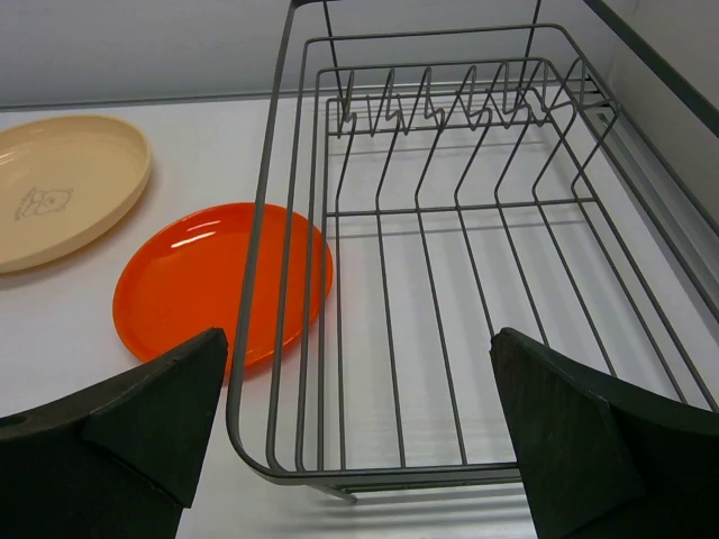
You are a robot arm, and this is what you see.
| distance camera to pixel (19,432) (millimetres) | 67 |
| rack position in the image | (449,224) |
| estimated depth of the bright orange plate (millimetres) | 320 |
